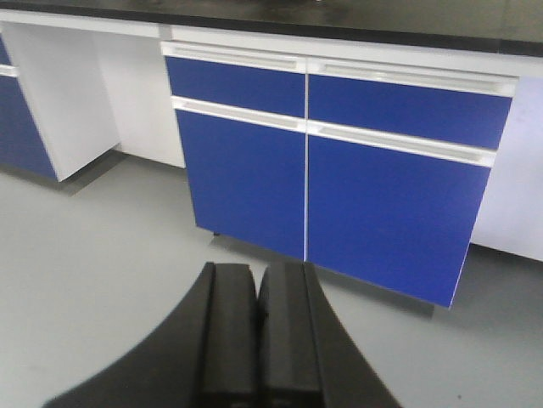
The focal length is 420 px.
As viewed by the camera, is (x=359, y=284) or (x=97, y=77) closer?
(x=359, y=284)

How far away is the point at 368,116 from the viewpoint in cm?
84.4

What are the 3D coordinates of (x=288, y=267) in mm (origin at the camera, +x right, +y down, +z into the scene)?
(7, 22, 112)

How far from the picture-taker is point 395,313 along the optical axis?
1196mm

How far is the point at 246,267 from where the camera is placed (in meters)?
0.118

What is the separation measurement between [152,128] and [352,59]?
3.562 ft

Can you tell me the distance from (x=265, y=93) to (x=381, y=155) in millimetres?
285

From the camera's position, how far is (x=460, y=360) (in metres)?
1.065

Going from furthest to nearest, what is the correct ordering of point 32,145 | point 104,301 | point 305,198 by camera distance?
point 32,145 → point 104,301 → point 305,198

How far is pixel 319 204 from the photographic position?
1.028 metres

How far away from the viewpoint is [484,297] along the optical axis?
1.230 metres

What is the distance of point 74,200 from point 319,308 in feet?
5.921

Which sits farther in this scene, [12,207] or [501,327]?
[12,207]

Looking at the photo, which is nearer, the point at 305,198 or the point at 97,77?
the point at 305,198

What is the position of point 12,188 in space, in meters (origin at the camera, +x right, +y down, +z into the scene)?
(-1.076, 0.014, 1.821)

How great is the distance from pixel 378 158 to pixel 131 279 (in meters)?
0.882

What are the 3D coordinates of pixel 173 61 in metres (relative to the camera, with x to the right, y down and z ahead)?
(-0.211, -0.295, 1.004)

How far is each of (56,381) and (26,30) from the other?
1.054 metres

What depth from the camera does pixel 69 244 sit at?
4.926 ft

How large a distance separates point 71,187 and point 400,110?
1472mm

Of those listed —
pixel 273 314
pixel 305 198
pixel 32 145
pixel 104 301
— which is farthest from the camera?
pixel 32 145

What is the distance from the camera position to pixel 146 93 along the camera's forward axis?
1595mm

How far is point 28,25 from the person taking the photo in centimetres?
134.7
